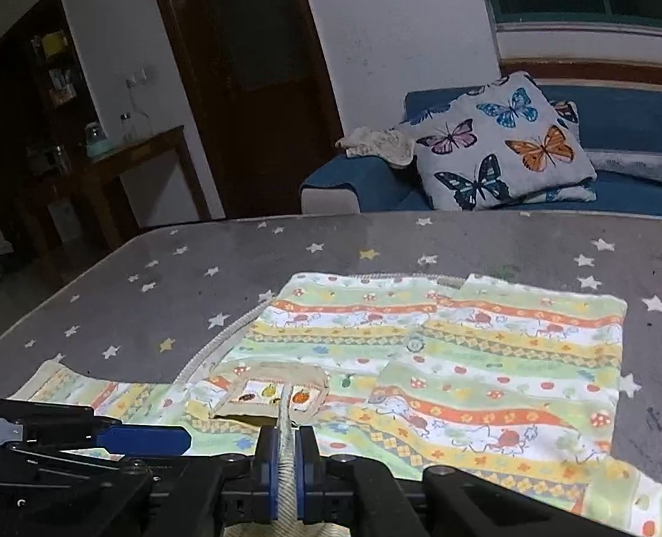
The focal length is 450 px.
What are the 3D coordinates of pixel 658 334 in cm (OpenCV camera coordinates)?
(27.2, 4.3, 29.7)

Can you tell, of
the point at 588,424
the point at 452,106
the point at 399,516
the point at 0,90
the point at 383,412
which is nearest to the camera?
the point at 399,516

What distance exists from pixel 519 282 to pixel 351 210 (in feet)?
3.25

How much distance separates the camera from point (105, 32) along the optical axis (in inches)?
92.65

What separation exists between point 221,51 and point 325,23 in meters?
0.80

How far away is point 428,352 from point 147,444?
221mm

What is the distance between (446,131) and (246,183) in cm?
144.5

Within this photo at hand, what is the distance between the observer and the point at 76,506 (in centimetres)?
6.3

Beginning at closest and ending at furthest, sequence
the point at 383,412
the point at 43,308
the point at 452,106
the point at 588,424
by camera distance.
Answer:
the point at 588,424 < the point at 383,412 < the point at 43,308 < the point at 452,106

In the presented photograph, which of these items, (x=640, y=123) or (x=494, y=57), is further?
(x=494, y=57)

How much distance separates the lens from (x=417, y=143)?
5.235 feet

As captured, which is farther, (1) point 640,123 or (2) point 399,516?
(1) point 640,123

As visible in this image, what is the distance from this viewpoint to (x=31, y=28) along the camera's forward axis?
258.4 cm

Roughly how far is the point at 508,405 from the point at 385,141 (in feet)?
4.88

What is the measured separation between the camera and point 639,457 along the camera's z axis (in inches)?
8.18

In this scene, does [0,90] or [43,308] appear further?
[0,90]

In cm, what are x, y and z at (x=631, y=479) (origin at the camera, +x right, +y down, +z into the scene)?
(16.2, 10.2, 17.9)

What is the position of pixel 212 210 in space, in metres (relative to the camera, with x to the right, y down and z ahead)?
(-0.732, -0.371, 2.742)

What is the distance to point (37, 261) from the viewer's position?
11.568 ft

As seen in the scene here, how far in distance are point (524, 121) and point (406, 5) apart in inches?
31.14

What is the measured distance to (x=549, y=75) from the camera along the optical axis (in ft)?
5.81

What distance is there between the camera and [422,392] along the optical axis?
1.014 feet

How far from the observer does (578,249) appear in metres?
0.45
